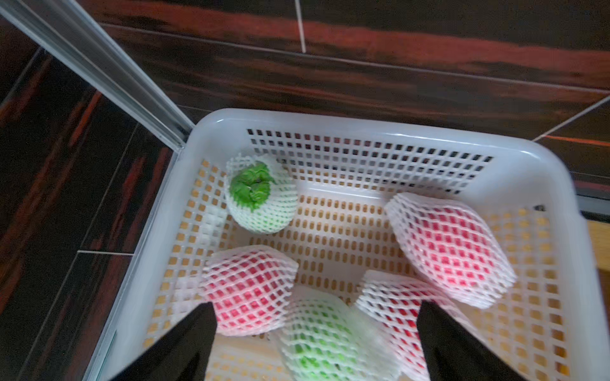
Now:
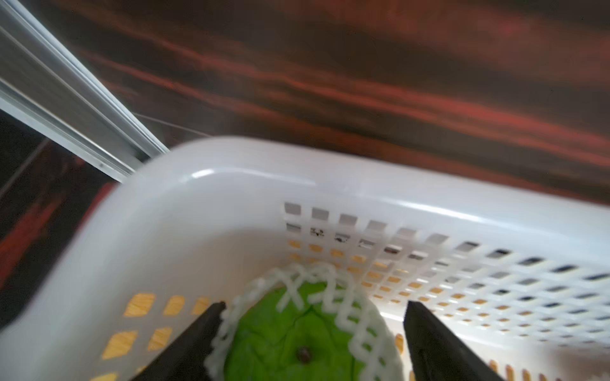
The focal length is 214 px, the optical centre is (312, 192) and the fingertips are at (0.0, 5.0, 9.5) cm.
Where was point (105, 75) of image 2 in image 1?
[163, 87]
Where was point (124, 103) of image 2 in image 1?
[172, 100]
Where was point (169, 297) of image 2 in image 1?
[213, 165]
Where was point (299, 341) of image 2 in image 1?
[257, 178]
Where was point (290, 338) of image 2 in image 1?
[254, 177]
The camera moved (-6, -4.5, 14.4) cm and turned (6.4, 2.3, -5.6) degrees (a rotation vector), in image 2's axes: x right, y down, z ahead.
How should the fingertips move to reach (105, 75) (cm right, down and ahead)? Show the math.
Match in image 1: (163, 87)
Lens distortion: small
With the camera's turn undone = (163, 87) rotated by (-6.4, -2.3, 5.6) degrees = (168, 99)
Shift in x = 168 − 105 = 63 px
Pixels from centre = 168 − 312 = -144 px
Depth = (focal length × move right − pixels from centre × move ahead) / shift = (214 × (-6) − (-144) × 14.4) / 63 = (-1284 − (-2073.6)) / 63 = 789.6 / 63 = 12.5 cm
Right of the camera ≈ -12.2 cm
Down from the camera ≈ -6.5 cm
From the fingertips = (right, down, depth) − fingertips = (-12.2, -6.5, 12.5) − (0.0, 5.0, 9.5) = (-12.2, -11.5, 3.0) cm
Between the fingers? no
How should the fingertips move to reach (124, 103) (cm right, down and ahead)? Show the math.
Match in image 1: (172, 100)
Lens distortion: small
With the camera's turn undone = (172, 100) rotated by (-6.4, -2.3, 5.6) degrees = (174, 112)
Shift in x = 174 − 124 = 50 px
Pixels from centre = 174 − 312 = -138 px
Depth = (focal length × move right − pixels from centre × move ahead) / shift = (214 × (-6) − (-138) × 14.4) / 50 = (-1284 − (-1987.2)) / 50 = 703.2 / 50 = 14.1 cm
Right of the camera ≈ -12.4 cm
Down from the camera ≈ -5.6 cm
From the fingertips = (right, down, depth) − fingertips = (-12.4, -5.6, 14.1) − (0.0, 5.0, 9.5) = (-12.4, -10.6, 4.6) cm
Between the fingers? no
